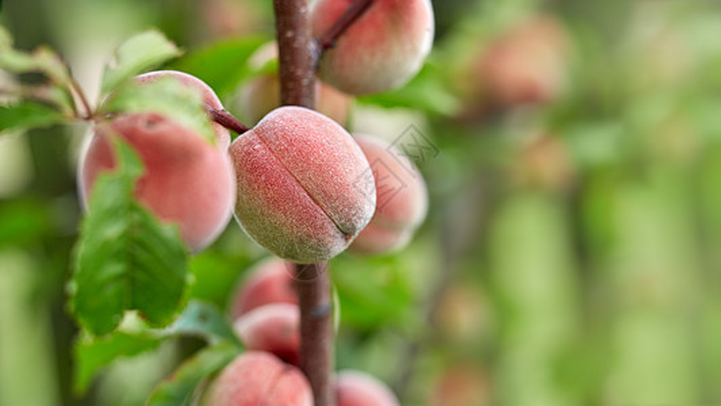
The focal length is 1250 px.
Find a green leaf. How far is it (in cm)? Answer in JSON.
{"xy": [126, 256], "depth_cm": 39.8}
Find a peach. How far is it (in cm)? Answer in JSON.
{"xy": [302, 186], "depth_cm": 43.0}
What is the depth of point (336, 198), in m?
0.429
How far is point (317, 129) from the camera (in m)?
0.429
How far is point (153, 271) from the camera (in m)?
0.401
